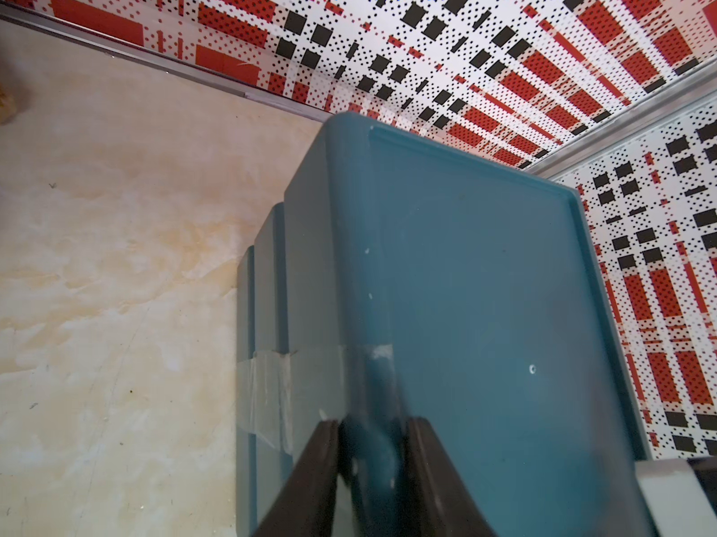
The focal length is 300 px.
<question>am i right that pixel 696,109 is further from camera than pixel 94,138
Answer yes or no.</question>
<answer>Yes</answer>
<question>From where this photo was taken, how far away is pixel 174,238?</question>
<answer>Measured from the camera, pixel 174,238 is 0.275 metres away.</answer>
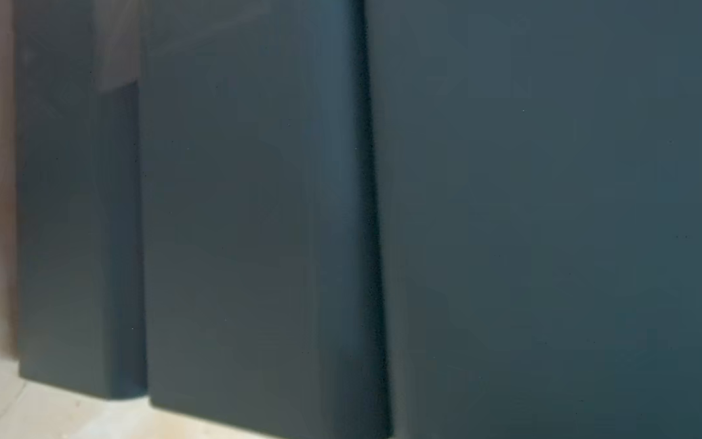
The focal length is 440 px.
<question>am i right that pixel 81,48 is further from camera than pixel 35,302
Answer yes or no.</question>
<answer>No</answer>
<question>From where this photo was taken, how far away is pixel 8,369?</question>
<answer>Measured from the camera, pixel 8,369 is 0.178 metres away.</answer>
